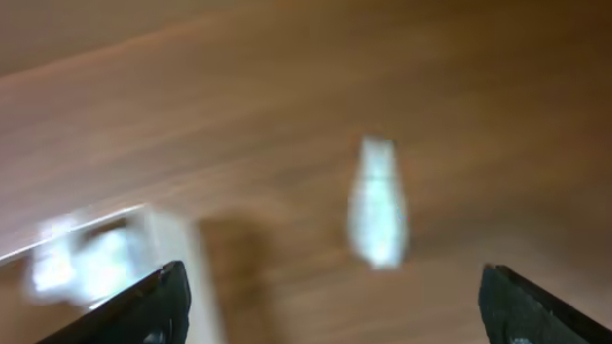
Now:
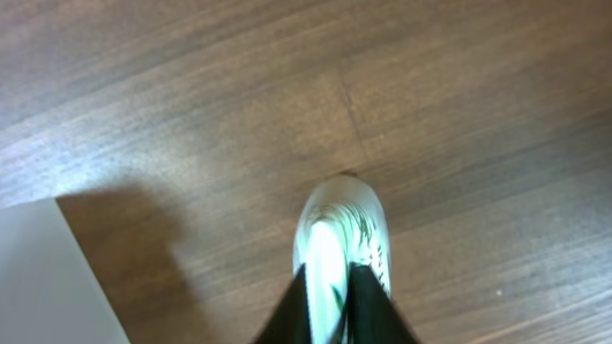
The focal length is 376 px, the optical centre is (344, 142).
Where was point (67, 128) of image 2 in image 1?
[212, 179]
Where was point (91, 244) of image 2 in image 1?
[210, 254]
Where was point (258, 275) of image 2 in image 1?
[318, 284]
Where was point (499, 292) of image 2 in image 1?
hidden
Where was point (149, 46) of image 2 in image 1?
[270, 136]
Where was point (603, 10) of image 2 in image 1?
[540, 132]
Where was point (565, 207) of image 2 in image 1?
[529, 251]
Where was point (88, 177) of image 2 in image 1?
[218, 209]
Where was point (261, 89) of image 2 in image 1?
[333, 164]
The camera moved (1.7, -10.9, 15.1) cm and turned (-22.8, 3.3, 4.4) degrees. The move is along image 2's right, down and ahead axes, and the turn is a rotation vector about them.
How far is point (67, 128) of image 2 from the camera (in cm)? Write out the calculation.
Same point in image 1: (212, 179)
Lens distortion: small
With the camera's turn undone = (212, 179) rotated by (22.8, -3.3, -4.4) degrees = (179, 37)
Parallax in x = 179 − 67 = 112 px
Pixels from centre = 179 − 344 = -165 px
Depth = (focal length × move right − pixels from centre × move ahead) ÷ parallax = (376 × 1.7 − (-165) × 15.1) ÷ 112 = (639.2 − (-2491.5)) ÷ 112 = 3130.7 ÷ 112 = 28.0 cm
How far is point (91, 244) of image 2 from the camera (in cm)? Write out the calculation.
Same point in image 1: (210, 254)
Lens distortion: small
With the camera's turn undone = (210, 254) rotated by (22.8, -3.3, -4.4) degrees = (194, 112)
Parallax in y = 112 − 244 = -132 px
Pixels from centre = 112 − 142 = -30 px
Depth = (focal length × move down − pixels from centre × move ahead) ÷ parallax = (376 × (-10.9) − (-30) × 15.1) ÷ (-132) = (-4098.4 − (-453)) ÷ (-132) = -3645.4 ÷ (-132) = 27.6 cm
